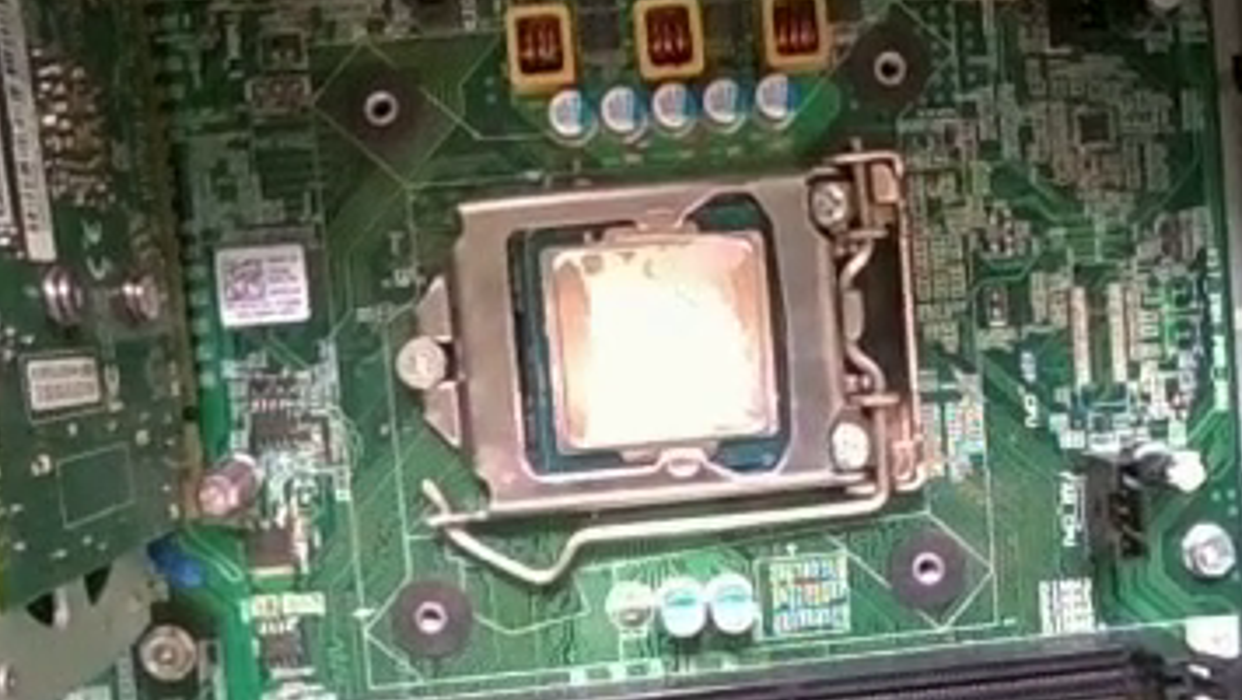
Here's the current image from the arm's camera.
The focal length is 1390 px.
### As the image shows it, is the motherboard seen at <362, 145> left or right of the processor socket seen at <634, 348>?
Left.

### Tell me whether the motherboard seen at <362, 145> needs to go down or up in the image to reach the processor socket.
Down.

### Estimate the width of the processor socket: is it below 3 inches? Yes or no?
Yes.

